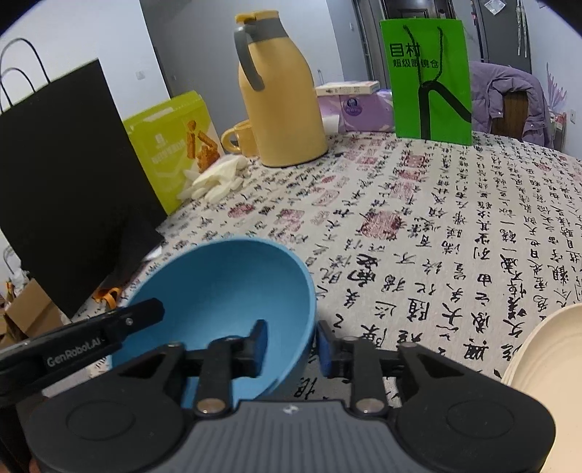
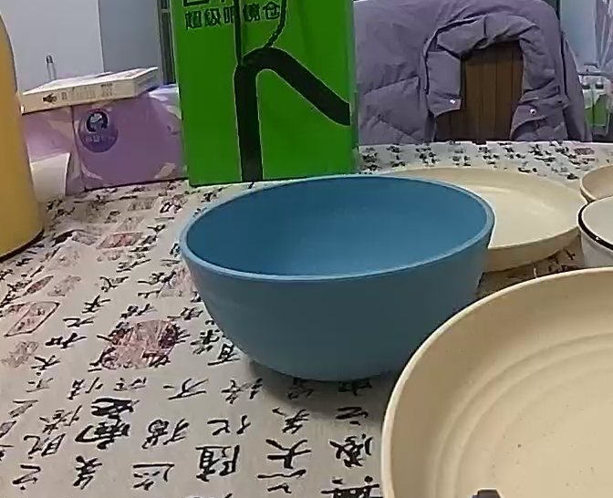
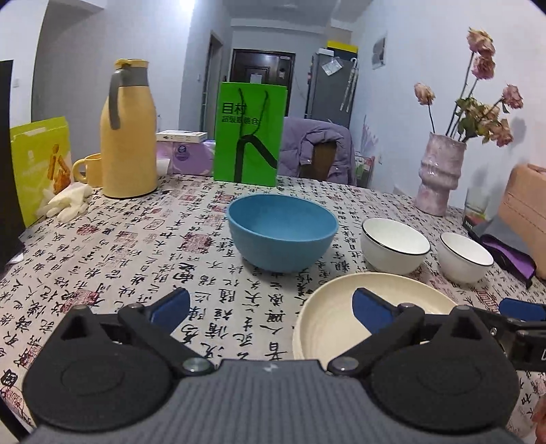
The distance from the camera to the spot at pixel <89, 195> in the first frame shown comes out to 12.6 inches.
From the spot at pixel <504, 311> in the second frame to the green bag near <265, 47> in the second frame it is 20.1 inches.
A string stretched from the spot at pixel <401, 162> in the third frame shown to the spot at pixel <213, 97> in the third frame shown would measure 139.4 inches.
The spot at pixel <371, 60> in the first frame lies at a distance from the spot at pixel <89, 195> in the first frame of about 157.5 inches.
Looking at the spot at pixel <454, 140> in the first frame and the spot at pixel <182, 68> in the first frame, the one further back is the spot at pixel <182, 68> in the first frame.
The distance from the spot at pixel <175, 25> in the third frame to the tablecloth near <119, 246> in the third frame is 121.2 inches.
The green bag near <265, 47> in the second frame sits 26.0 inches from the camera.
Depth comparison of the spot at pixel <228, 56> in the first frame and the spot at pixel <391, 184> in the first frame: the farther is the spot at pixel <228, 56> in the first frame.
